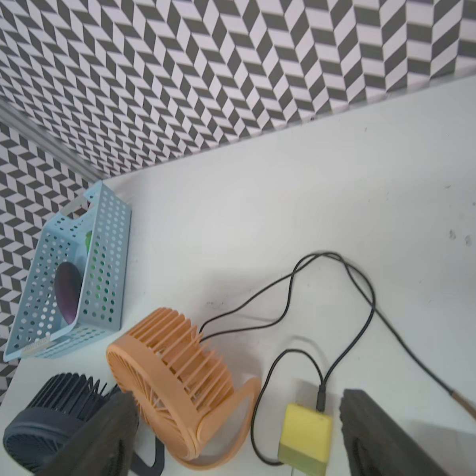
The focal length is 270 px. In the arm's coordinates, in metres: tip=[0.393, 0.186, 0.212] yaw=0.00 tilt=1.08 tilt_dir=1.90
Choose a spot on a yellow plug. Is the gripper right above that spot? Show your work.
Yellow plug: at (305, 438)
Where the gripper would land: (336, 408)
Error right in the picture ≈ -0.024 m
Error up in the picture ≈ -0.021 m
Picture right, in the arm's axes = (cos(yaw), sin(yaw)) = (cos(0.00), sin(0.00)) = (1.000, 0.000)
Picture up, in the arm's axes = (-sin(yaw), cos(yaw)) = (0.000, 1.000)
Move = error right · picture right + error up · picture up = -0.024 · (1.000, 0.000) + (-0.021) · (0.000, 1.000) = (-0.024, -0.021) m
New position = tip + move = (0.393, 0.186) + (-0.024, -0.021) = (0.369, 0.165) m
Distance to move = √((-0.024)² + (-0.021)²) = 0.032 m
Lined up (within 0.02 m)? 0.032 ≥ 0.02, so no
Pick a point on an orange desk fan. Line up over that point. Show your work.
Orange desk fan: at (171, 379)
Where the gripper would land: (336, 408)
Error right in the picture ≈ -0.105 m
Error up in the picture ≈ 0.018 m
Picture right, in the arm's axes = (cos(yaw), sin(yaw)) = (cos(0.00), sin(0.00)) = (1.000, 0.000)
Picture up, in the arm's axes = (-sin(yaw), cos(yaw)) = (0.000, 1.000)
Move = error right · picture right + error up · picture up = -0.105 · (1.000, 0.000) + 0.018 · (0.000, 1.000) = (-0.105, 0.018) m
New position = tip + move = (0.393, 0.186) + (-0.105, 0.018) = (0.288, 0.204) m
Distance to move = √((-0.105)² + 0.018²) = 0.107 m
Lined up to begin with (within 0.02 m)? 0.107 ≥ 0.02, so no
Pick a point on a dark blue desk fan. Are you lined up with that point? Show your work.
Dark blue desk fan: at (51, 411)
Where the gripper would land: (336, 408)
Error right in the picture ≈ -0.249 m
Error up in the picture ≈ -0.006 m
Picture right, in the arm's axes = (cos(yaw), sin(yaw)) = (cos(0.00), sin(0.00)) = (1.000, 0.000)
Picture up, in the arm's axes = (-sin(yaw), cos(yaw)) = (0.000, 1.000)
Move = error right · picture right + error up · picture up = -0.249 · (1.000, 0.000) + (-0.006) · (0.000, 1.000) = (-0.249, -0.006) m
New position = tip + move = (0.393, 0.186) + (-0.249, -0.006) = (0.144, 0.180) m
Distance to move = √((-0.249)² + (-0.006)²) = 0.249 m
Lined up (within 0.02 m)? 0.249 ≥ 0.02, so no
